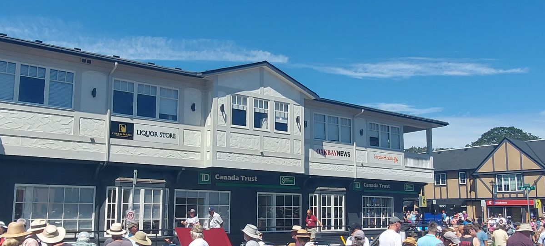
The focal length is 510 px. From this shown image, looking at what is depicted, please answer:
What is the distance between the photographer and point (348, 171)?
72.0 ft

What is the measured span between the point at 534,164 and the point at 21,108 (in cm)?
4416

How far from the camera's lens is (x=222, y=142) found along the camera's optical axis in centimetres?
1771

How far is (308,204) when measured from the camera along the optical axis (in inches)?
822

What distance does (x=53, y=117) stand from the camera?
14986 millimetres

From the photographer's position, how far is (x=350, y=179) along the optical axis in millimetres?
22175

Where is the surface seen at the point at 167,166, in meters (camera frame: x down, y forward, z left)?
(1.45, 16.79, 3.53)

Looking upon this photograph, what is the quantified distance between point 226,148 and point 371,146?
8502mm

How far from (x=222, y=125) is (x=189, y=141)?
1286 mm

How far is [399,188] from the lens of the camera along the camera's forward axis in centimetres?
2462

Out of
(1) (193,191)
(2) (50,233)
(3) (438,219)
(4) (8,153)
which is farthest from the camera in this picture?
(3) (438,219)

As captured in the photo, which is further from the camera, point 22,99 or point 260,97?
point 260,97

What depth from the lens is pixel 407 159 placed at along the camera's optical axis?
81.1ft

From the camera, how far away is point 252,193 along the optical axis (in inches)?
756

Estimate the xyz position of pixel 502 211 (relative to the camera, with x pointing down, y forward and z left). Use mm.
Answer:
(8259, 47834, -21239)

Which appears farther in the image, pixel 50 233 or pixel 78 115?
pixel 78 115

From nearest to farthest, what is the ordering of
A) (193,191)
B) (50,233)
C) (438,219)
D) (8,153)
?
(50,233) < (8,153) < (193,191) < (438,219)

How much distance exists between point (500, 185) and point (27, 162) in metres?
43.7

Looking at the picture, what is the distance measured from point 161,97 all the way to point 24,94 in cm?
434

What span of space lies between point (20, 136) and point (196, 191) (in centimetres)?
611

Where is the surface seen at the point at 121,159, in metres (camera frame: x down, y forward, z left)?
(1.16, 15.95, 4.79)

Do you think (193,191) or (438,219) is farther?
(438,219)

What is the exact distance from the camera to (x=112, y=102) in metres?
16.3
